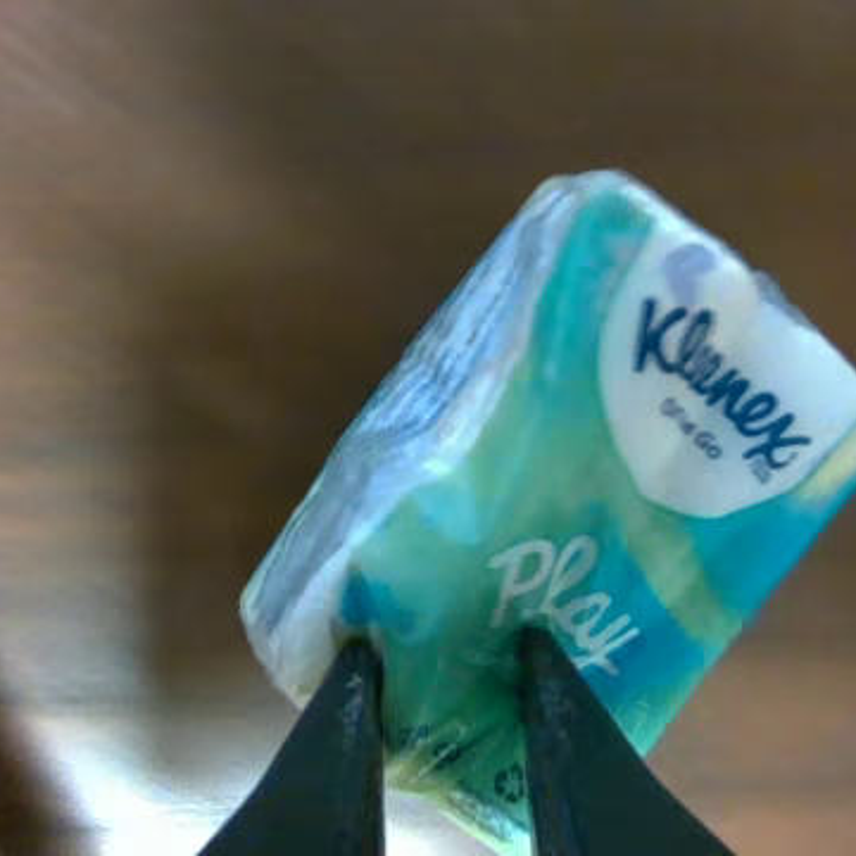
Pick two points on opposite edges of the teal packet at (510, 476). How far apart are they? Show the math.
Actual span ≈ 5.2 cm
Opposite edges: (385, 378), (725, 646)
Apparent span = sqrt((725 - 385)^2 + (646 - 378)^2) = 433 px
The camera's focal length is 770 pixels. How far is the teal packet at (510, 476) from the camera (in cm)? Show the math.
Distance from the camera = focal length * actual span / apparent span = 770 * 5.2 / 433 = 9.2 cm
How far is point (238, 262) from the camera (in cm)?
11.0
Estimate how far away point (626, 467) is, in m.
0.09
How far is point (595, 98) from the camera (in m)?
0.12
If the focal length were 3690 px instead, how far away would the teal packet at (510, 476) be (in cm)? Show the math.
Distance from the camera = focal length * actual span / apparent span = 3690 * 5.2 / 433 = 44.3 cm
